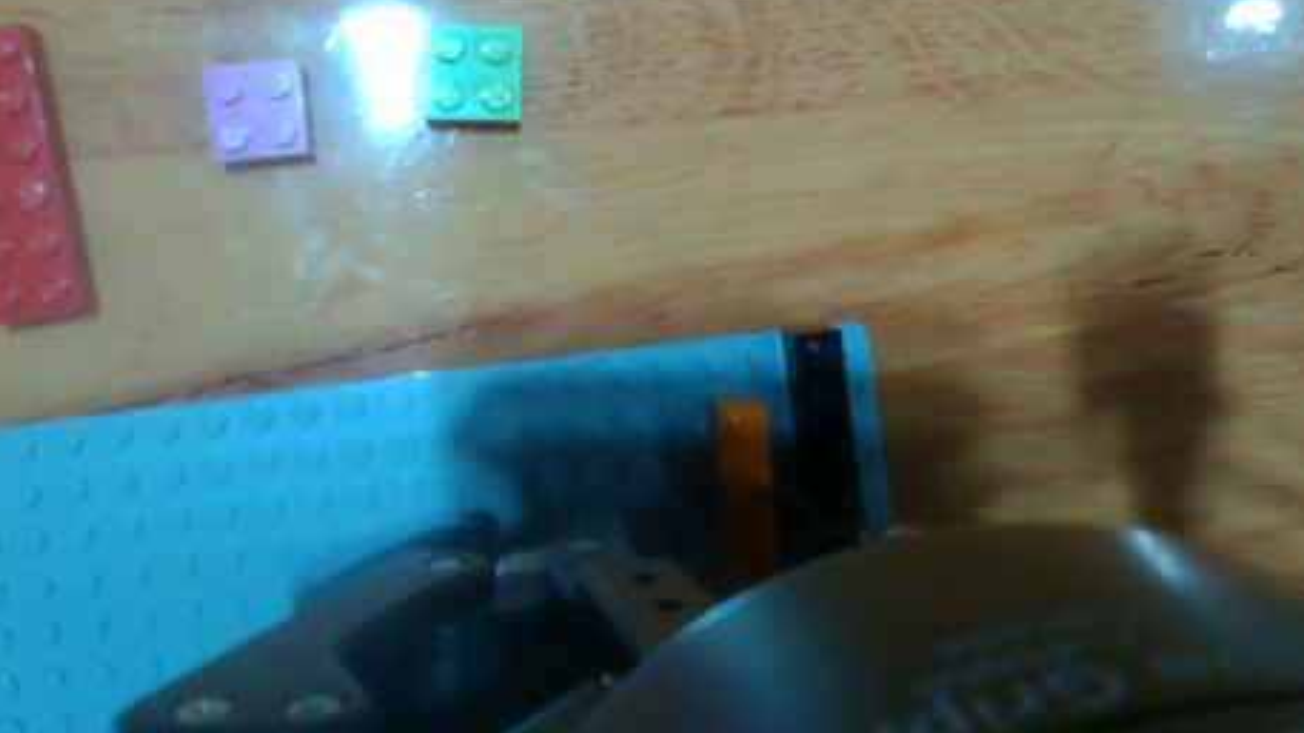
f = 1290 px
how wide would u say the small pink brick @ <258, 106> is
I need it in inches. 0.6 in
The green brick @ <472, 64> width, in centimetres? 1.6 cm
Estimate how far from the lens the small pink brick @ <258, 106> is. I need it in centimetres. 21.7 cm
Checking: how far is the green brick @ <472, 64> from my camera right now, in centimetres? 21.9 cm
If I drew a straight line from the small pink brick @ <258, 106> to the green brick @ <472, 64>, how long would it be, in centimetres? 3.7 cm
